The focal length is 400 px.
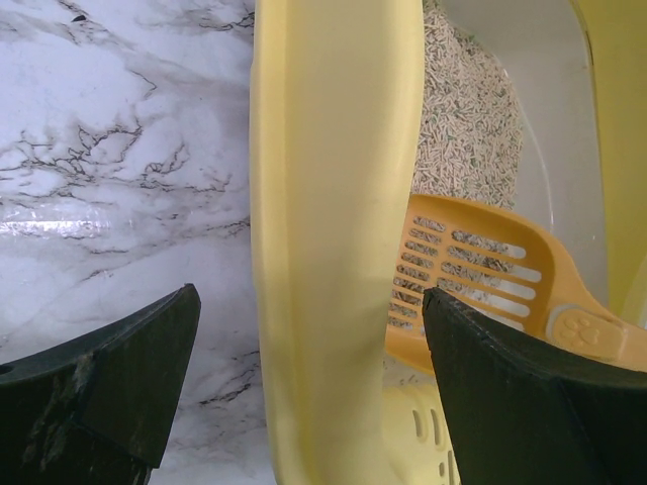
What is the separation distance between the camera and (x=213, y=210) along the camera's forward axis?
0.237 meters

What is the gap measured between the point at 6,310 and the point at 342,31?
0.196 m

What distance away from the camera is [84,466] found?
0.263 feet

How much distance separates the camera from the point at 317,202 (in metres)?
0.153

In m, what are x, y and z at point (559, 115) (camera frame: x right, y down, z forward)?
(0.194, -0.110, 0.326)

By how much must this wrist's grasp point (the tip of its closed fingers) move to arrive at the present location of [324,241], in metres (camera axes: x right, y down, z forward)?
(0.006, -0.021, 0.001)

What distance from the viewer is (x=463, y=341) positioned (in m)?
0.105

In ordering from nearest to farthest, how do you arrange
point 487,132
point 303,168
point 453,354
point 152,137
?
1. point 453,354
2. point 303,168
3. point 152,137
4. point 487,132

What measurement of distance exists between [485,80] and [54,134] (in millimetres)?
313

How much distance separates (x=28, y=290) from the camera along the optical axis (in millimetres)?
190

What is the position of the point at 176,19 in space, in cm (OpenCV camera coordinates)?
(-9.0, -13.6, 23.4)

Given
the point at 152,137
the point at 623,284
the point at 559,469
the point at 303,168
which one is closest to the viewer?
the point at 559,469

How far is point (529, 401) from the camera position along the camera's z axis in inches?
2.82

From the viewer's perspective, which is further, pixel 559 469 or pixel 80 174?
pixel 80 174

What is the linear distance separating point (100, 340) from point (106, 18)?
0.203 metres

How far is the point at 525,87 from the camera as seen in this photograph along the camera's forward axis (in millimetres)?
342

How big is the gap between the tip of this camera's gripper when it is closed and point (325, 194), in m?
0.039

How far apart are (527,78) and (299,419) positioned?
33.4cm

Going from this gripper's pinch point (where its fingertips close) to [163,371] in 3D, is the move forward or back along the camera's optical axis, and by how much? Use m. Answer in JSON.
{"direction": "back", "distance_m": 0.032}

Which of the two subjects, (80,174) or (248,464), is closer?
(80,174)

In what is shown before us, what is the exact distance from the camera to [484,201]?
0.333 metres

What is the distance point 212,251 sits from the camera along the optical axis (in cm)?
23.5

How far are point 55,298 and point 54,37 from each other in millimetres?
135

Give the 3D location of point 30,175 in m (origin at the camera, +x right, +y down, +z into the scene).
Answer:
(-0.147, -0.036, 0.194)

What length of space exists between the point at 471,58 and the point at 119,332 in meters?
0.333

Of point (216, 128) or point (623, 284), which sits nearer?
point (216, 128)

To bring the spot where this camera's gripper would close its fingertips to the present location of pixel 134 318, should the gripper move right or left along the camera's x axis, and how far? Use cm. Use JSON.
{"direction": "left", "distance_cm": 4.7}
